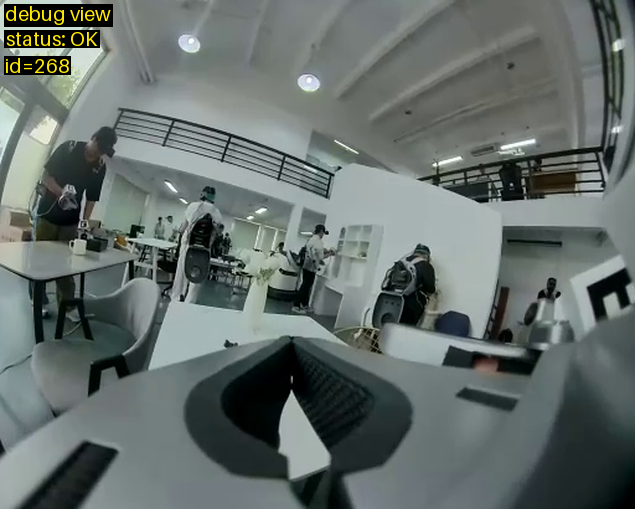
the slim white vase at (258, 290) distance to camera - 0.6 meters.
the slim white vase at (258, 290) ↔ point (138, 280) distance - 0.6 meters.
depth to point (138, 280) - 0.6 meters.
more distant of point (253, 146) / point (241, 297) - Point (253, 146).
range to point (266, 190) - 4.2 meters.
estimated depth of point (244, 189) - 4.0 meters.
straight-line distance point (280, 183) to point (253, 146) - 1.2 meters.
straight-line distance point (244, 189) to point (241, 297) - 2.5 meters.
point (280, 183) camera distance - 4.3 meters.
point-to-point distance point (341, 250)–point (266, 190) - 2.3 meters.
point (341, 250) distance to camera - 3.8 meters.
